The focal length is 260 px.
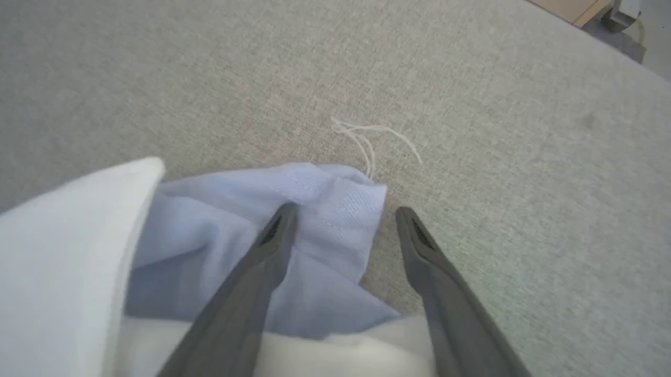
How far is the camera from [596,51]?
14.1 cm

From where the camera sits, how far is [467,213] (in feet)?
0.377

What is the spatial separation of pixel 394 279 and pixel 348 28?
12.7cm

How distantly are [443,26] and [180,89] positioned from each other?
5.54 inches

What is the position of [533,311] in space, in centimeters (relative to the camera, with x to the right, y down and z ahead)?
(8.4, 5.3, 10.7)

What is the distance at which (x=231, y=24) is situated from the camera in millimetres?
133

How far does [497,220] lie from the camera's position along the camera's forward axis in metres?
0.115

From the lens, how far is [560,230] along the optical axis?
115 millimetres

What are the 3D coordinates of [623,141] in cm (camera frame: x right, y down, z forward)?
(14.8, -2.4, 12.7)

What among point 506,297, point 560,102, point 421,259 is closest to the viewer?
point 421,259

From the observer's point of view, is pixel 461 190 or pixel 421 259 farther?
pixel 461 190

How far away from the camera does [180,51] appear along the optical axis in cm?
12.9

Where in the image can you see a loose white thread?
(373, 128)

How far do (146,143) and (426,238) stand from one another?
12.9 cm

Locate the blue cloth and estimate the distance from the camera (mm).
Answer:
(315,193), 112 mm

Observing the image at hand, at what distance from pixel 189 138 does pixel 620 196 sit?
20.8 centimetres

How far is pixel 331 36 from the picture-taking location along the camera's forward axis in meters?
0.133

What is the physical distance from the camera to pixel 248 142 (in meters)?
0.119

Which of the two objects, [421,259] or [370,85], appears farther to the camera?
[370,85]
